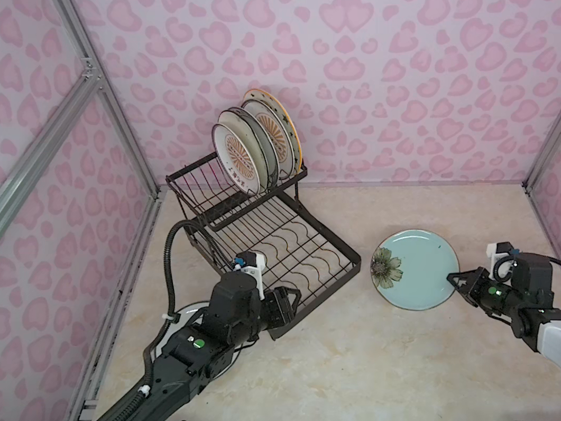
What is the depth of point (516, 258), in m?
0.715
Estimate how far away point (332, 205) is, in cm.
119.0
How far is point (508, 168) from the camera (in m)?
1.227
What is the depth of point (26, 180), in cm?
71.2
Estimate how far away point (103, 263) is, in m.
1.028
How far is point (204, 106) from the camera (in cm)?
105.4
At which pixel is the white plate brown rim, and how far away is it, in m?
(240, 131), 0.868 m
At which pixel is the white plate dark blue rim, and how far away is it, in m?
(263, 136), 0.828 m
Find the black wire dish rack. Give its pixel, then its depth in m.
(295, 249), 1.053 m
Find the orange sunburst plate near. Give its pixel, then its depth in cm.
(230, 156), 94.9 cm
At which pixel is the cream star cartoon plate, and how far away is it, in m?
(250, 95), 0.902 m
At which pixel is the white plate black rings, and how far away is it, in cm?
(154, 347), 60.3 cm
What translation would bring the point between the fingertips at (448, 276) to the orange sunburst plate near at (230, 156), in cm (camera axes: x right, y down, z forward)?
-50.1, -28.0, 6.5
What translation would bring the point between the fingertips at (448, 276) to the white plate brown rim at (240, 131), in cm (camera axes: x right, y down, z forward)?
-46.0, -32.1, -1.6
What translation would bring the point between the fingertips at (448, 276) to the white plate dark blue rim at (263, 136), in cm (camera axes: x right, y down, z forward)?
-40.4, -30.2, -5.6
